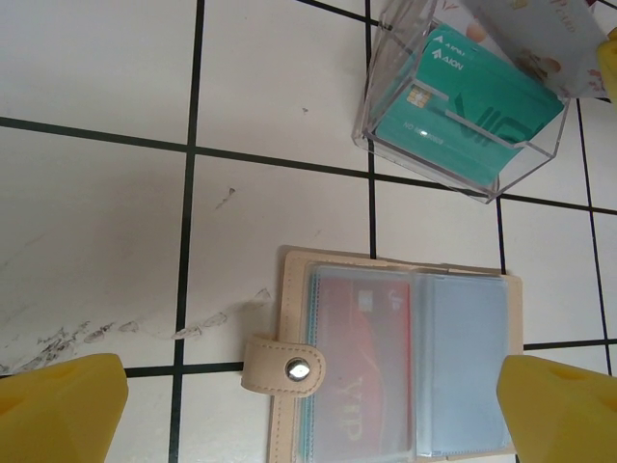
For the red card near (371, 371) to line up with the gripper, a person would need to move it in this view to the left.
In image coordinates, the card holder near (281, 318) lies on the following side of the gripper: left.
